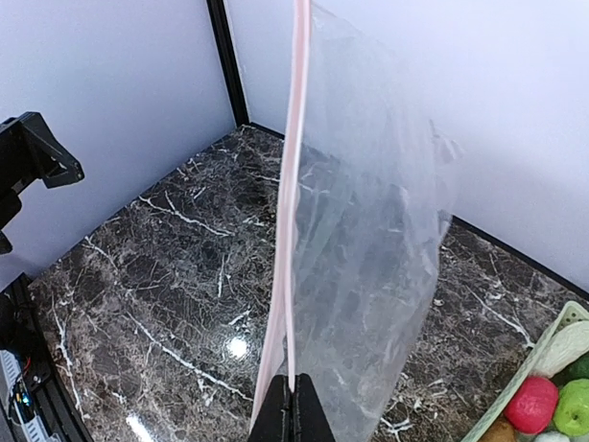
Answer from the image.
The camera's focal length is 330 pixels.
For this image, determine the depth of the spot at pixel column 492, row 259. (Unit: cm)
50.8 centimetres

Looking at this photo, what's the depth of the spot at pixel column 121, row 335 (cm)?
48.3 centimetres

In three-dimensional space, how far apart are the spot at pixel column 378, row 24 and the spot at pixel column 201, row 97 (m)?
0.495 metres

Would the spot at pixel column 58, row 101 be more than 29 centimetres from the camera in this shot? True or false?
True

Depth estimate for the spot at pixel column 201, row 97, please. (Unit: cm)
78.7 centimetres

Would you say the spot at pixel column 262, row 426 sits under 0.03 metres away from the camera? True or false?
False

